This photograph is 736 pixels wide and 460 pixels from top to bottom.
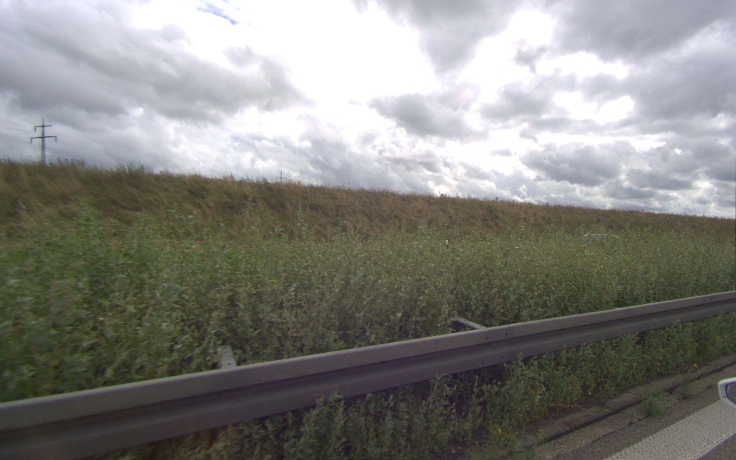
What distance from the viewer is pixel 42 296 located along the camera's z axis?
6.82ft

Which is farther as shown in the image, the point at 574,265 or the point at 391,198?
the point at 391,198

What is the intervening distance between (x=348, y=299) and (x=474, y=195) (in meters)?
36.8

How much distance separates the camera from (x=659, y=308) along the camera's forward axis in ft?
14.9

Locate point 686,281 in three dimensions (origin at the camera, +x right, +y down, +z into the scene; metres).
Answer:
(4.42, 0.66, 5.28)

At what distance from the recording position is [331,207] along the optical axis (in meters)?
27.3

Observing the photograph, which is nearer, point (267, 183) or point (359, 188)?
point (267, 183)

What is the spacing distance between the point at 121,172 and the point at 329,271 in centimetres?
2473

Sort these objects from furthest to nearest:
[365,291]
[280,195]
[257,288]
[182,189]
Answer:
1. [280,195]
2. [182,189]
3. [257,288]
4. [365,291]

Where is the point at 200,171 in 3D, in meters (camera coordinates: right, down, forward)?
(-11.32, -3.95, 25.09)

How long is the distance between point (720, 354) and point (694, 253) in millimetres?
1410

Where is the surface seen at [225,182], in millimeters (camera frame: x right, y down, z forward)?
(-9776, -3260, 25349)

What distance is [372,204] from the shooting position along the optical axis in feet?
95.7

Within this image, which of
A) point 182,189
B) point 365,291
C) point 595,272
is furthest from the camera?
point 182,189

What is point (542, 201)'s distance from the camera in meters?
44.0

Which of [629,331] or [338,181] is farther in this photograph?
[338,181]

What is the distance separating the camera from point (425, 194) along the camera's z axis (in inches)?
1354

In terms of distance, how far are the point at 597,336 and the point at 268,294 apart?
3.23 meters

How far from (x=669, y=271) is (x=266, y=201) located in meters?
23.4

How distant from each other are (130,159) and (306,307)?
26.3m

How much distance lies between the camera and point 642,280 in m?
4.62

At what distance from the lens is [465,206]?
35.2 metres

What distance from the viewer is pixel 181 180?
78.7ft
